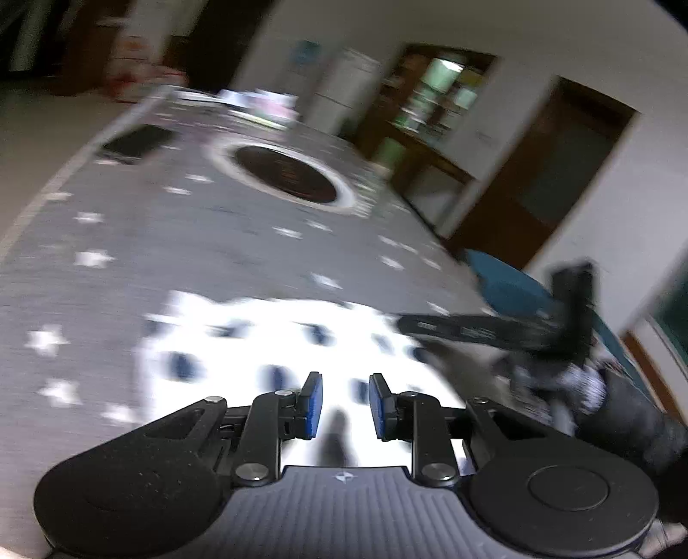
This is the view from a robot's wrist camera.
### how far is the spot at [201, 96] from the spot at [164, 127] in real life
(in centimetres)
36.7 cm

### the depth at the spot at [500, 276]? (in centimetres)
138.9 cm

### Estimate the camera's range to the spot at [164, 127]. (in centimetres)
46.4 cm

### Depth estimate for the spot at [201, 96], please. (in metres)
0.708 m

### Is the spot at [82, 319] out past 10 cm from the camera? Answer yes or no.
Yes

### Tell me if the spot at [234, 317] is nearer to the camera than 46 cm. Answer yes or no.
Yes

